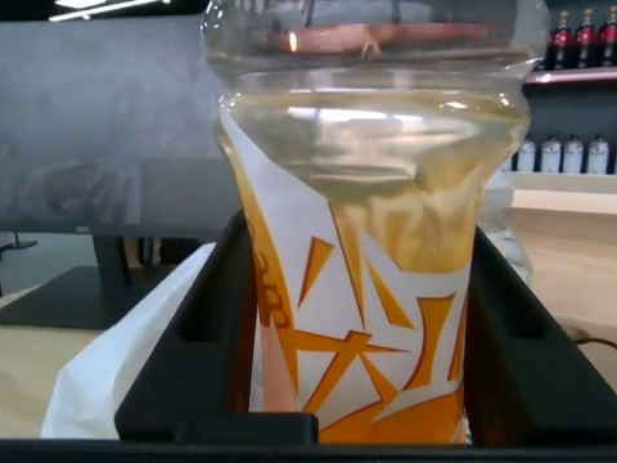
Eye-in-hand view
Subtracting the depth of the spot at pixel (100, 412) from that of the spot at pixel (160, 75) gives 30.8 cm.
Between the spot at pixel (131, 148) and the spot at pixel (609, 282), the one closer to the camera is the spot at pixel (609, 282).
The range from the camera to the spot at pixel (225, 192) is 53.5 cm.
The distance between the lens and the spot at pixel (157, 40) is 54.2 cm.
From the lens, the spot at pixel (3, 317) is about 56.3 cm away.
